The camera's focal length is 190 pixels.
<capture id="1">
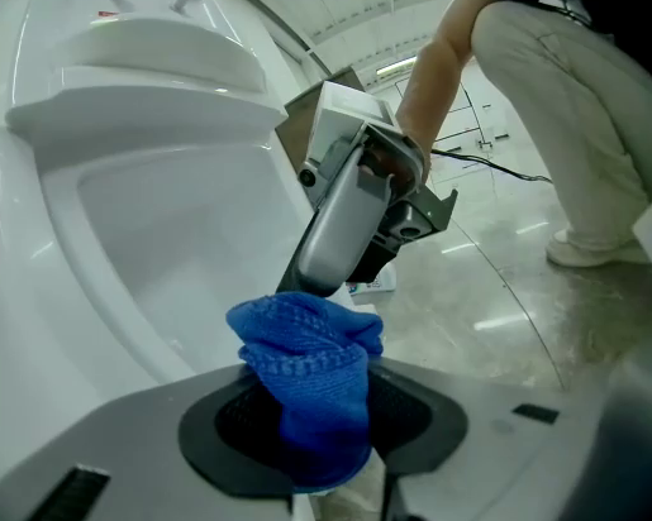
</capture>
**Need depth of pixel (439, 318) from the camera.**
Roughly 0.305 metres from the viewpoint.

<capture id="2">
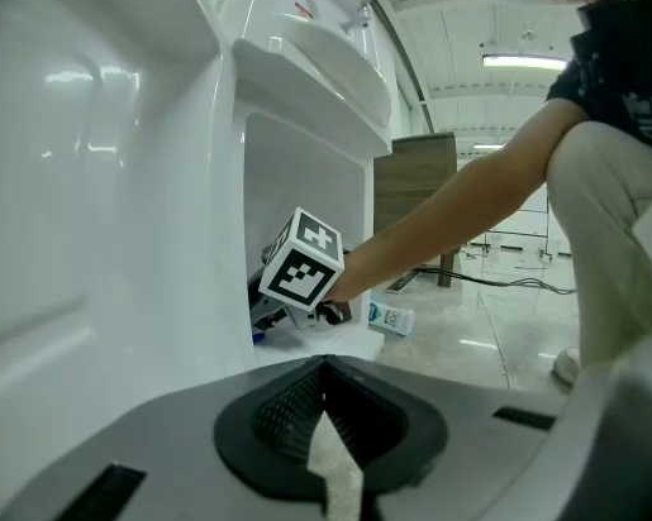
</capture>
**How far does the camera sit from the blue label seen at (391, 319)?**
About 0.443 metres.

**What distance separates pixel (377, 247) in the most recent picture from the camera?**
It's about 0.211 metres away.

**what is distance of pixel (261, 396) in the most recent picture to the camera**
0.062 metres.

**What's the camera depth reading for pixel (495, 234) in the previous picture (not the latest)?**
0.429 metres.

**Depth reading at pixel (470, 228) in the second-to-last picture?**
I'd say 0.524 metres.

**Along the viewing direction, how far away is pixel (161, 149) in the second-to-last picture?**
That's 0.117 metres.

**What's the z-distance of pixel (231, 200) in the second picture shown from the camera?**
The depth is 0.134 metres.

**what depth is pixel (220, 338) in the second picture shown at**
0.112 metres or so.

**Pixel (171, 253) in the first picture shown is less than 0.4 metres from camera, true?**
Yep

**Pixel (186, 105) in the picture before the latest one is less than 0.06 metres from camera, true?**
Nope

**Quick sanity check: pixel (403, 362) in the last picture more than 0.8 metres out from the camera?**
Nope

